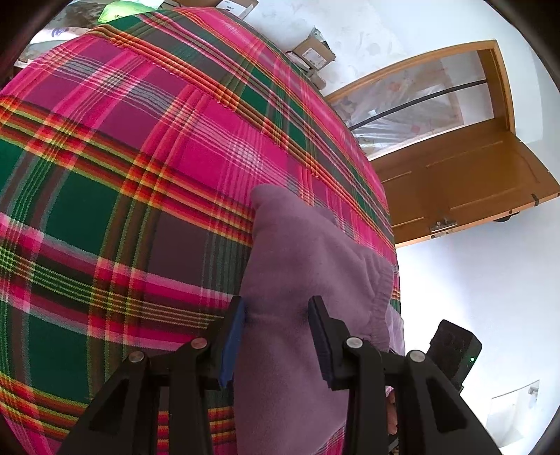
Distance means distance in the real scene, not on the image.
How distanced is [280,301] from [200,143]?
0.129 metres

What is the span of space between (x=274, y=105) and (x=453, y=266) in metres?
1.480

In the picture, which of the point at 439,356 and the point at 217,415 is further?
the point at 439,356

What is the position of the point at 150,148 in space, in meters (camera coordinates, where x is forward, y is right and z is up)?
(0.110, -0.082, 0.062)

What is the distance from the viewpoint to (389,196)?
1.421 m

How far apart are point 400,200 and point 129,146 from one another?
5.175ft

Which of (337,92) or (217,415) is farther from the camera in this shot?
(337,92)

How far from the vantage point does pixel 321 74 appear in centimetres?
100.9

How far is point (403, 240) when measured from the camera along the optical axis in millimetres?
1130

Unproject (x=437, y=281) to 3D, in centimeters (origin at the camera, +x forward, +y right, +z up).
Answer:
(112.7, 106.7, -24.4)

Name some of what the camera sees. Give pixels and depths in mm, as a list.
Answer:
- purple fleece garment [298, 252]: 146 mm
- open wooden door [455, 182]: 1023 mm

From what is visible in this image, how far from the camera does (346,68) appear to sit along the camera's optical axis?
0.941 metres

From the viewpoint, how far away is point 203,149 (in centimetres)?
14.3

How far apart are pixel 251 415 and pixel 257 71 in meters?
0.393

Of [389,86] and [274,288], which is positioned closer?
[274,288]

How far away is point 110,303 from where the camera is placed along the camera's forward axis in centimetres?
7.8

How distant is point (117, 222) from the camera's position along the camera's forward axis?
0.293 feet

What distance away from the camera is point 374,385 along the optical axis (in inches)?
2.17
